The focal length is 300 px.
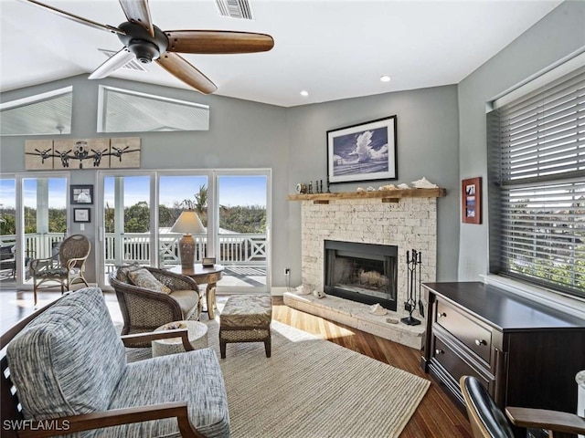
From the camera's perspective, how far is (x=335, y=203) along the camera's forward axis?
13.8 feet

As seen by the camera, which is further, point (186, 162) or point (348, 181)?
point (186, 162)

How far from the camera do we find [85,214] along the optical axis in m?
5.04

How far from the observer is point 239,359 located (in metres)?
2.78

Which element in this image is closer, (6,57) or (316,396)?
(316,396)

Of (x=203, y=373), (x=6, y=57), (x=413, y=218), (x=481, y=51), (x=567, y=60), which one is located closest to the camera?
(x=203, y=373)

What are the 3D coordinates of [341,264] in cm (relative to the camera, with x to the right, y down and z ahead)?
(69, 64, 425)

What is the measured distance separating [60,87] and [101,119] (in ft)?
2.79

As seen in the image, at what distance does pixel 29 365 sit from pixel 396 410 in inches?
83.0

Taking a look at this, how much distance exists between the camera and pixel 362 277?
4090mm

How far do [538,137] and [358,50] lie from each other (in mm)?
1695

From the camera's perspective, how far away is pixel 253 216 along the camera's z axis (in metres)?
4.86

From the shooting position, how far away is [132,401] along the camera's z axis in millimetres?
1457

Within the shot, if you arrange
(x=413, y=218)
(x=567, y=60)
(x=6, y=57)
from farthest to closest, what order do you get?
(x=6, y=57) → (x=413, y=218) → (x=567, y=60)

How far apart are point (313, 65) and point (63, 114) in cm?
447

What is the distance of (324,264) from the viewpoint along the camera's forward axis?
4.33m

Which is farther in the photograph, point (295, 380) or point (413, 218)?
point (413, 218)

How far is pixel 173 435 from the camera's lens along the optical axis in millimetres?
1300

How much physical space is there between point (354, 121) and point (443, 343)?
2.86m

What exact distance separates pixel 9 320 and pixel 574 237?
579 centimetres

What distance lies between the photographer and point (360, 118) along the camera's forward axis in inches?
156

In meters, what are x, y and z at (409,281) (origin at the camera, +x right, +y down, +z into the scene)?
(1.38, 0.73, 3.51)

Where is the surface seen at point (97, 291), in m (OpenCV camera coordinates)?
(-1.18, 0.44, 1.80)
